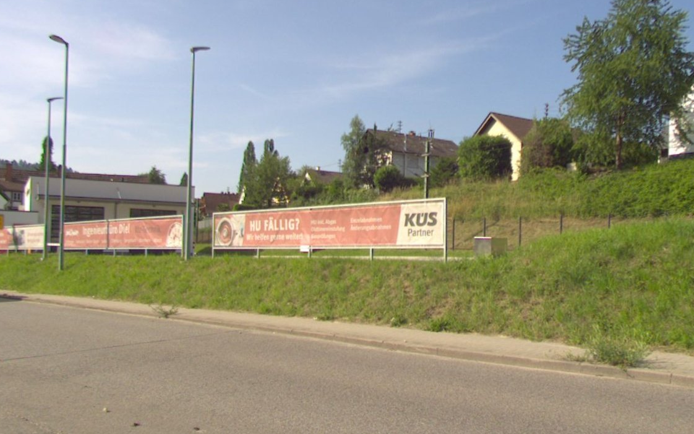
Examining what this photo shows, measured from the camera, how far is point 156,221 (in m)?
19.9

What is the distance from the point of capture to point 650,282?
866 centimetres

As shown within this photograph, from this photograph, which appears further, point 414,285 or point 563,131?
point 563,131

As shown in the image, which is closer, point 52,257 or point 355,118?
point 52,257

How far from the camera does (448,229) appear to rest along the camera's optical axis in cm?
1228

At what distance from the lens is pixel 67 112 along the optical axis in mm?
22040

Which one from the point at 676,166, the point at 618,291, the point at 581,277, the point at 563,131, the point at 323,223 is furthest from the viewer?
the point at 563,131

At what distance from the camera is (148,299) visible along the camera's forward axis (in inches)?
432

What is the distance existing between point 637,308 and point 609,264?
1284 millimetres

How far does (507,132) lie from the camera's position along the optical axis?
59.1 meters

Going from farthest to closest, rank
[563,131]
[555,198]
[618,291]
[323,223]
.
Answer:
[563,131] > [555,198] > [323,223] > [618,291]

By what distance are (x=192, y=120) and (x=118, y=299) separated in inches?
321

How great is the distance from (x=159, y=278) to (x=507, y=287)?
8974 mm

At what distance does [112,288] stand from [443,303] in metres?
7.01

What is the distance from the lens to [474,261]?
10.8 metres

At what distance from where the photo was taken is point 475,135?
59.3 m

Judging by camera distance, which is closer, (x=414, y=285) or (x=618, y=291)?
(x=618, y=291)

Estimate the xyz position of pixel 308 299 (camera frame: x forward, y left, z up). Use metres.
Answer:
(10.51, 0.64, -1.36)

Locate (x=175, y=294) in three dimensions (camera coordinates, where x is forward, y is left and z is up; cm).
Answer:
(1179, 320, -141)

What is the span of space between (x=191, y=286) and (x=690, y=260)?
921cm

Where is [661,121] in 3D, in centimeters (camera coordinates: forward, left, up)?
(4487, -2353, 692)

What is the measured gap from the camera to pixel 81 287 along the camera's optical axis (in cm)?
1301

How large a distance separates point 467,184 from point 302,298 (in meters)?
47.3
